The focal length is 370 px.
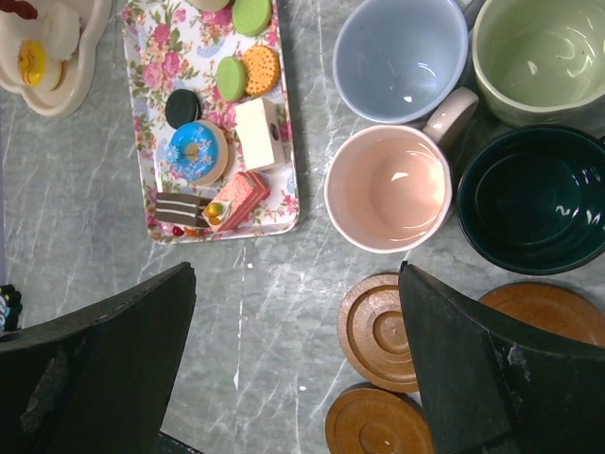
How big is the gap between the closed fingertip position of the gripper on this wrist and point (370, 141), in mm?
157

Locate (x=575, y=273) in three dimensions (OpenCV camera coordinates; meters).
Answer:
(0.203, 0.037, 0.281)

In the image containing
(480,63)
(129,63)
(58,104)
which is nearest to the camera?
(480,63)

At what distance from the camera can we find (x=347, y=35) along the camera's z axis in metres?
0.250

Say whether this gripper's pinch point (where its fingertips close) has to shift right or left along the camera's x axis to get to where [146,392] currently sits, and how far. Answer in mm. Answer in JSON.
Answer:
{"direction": "left", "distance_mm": 41}

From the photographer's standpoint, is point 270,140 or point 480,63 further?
point 270,140

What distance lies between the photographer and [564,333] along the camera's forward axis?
0.280m

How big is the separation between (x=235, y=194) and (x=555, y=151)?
10.59 inches

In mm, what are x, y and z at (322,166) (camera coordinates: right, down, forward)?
(13, -57, 366)

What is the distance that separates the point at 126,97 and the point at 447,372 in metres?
0.513

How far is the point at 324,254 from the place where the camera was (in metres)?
0.372

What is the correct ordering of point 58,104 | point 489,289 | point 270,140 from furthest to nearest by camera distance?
1. point 58,104
2. point 270,140
3. point 489,289

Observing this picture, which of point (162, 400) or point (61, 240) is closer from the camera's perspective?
point (162, 400)

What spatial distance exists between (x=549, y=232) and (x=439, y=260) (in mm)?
86

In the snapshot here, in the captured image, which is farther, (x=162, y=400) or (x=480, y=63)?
(x=480, y=63)

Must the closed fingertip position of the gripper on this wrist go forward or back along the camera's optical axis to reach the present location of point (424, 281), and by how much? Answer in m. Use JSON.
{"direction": "back", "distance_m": 0.030}

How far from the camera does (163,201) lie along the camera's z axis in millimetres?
424

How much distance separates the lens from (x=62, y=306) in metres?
0.577

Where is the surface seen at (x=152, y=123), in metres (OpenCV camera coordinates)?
(-0.194, -0.125, 0.457)

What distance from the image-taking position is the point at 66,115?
53.1cm

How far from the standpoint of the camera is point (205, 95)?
0.416m

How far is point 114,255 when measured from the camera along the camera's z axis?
51.3 centimetres

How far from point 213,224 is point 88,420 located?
303mm

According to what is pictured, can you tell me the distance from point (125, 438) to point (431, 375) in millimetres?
85

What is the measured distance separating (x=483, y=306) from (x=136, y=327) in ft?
0.304

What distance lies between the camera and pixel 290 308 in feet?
1.294

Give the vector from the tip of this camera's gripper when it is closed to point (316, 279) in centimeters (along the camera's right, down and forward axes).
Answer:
(1.2, 3.7, 23.0)
